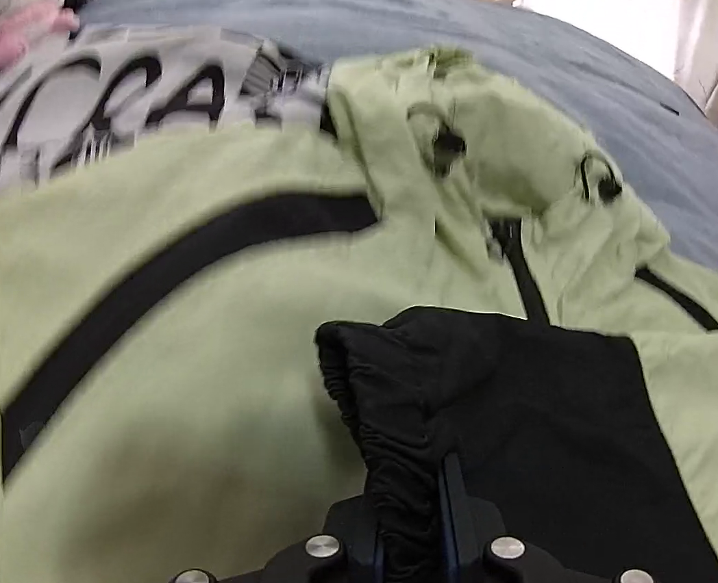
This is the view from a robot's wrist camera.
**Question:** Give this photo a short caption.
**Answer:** Gripper holding a jacket's sleeve

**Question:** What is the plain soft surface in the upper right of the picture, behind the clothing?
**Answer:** A blue-grey bed cover

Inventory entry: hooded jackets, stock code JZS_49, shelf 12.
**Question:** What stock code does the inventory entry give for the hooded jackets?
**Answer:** The stock code for the hooded jackets is JZS_49.

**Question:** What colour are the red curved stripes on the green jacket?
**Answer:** The curved stripes on the green jacket are black, not red.

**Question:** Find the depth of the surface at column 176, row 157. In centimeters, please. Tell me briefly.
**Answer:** Its depth is about 17.0 cm.

